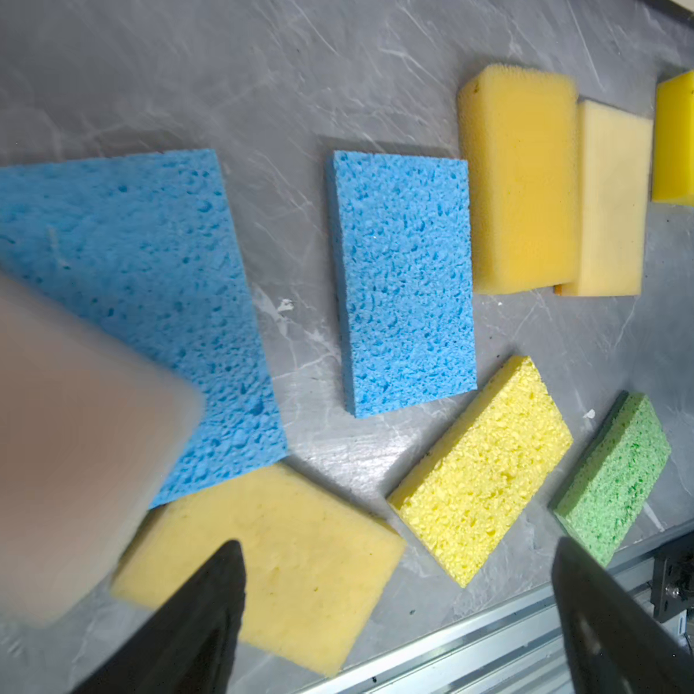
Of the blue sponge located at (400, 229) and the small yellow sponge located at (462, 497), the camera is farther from the small yellow sponge.
